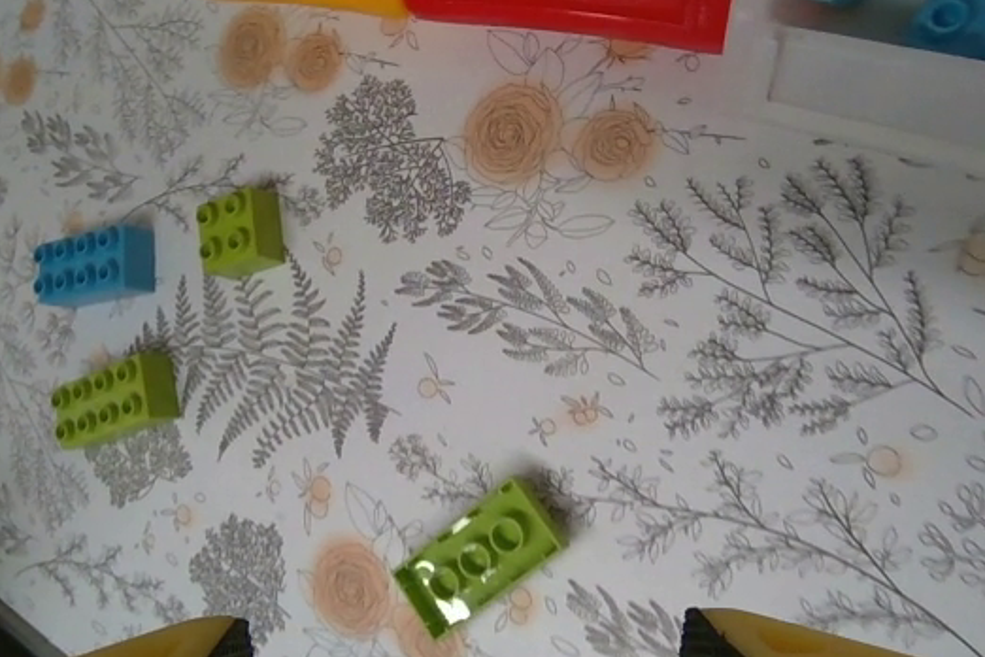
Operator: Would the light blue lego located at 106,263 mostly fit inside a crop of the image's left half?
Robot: yes
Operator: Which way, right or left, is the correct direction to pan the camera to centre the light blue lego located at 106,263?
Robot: left
